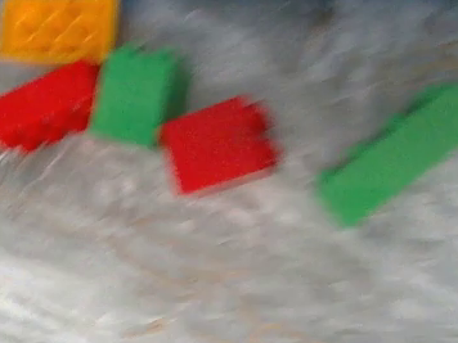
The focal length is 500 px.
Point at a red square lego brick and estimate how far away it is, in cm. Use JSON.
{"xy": [49, 108], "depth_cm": 23.4}
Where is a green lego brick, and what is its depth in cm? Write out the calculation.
Pixel: (447, 114)
Edges: (385, 131), (418, 175)
Size in pixels = sqrt((418 - 385)^2 + (175 - 131)^2) = 55 px
Physical size ≈ 2.0 cm
Depth = focal length * physical size / size in pixels = 500 * 2.0 / 55 = 18.2 cm
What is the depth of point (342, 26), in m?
0.22
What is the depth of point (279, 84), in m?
0.23
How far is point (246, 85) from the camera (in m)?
0.23
